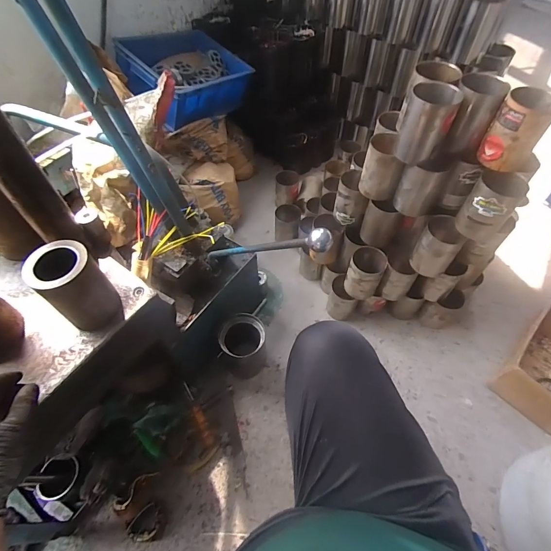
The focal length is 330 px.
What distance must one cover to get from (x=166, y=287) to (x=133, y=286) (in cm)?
13.7

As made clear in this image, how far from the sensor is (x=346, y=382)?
1.598 feet

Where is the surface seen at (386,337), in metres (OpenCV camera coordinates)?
(0.328, 0.183, 1.004)

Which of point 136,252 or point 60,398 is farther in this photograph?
point 136,252

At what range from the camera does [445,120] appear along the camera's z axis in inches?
24.56

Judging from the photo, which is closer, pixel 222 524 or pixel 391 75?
pixel 222 524

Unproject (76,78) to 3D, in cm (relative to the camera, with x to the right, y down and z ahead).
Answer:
(-31.7, -31.4, 52.0)

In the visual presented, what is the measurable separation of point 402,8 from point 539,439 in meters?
1.316

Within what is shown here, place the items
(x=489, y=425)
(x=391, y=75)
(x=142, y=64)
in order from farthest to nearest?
(x=391, y=75)
(x=142, y=64)
(x=489, y=425)

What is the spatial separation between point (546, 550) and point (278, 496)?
0.512 m

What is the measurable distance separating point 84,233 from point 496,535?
1064 millimetres

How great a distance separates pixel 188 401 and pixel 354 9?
138.1 cm

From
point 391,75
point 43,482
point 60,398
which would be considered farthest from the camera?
point 391,75

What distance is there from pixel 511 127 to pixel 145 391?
1005 millimetres

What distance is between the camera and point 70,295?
1.605 feet

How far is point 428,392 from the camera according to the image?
938mm

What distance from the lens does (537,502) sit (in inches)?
26.31

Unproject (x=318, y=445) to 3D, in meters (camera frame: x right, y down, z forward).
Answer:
(0.061, 0.240, 0.482)

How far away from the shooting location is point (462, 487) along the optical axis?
804mm

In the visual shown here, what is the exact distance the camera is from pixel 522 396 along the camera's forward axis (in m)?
0.863

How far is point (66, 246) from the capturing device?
19.92 inches

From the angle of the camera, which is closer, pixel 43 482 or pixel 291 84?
pixel 43 482

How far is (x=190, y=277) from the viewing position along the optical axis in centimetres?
76.4
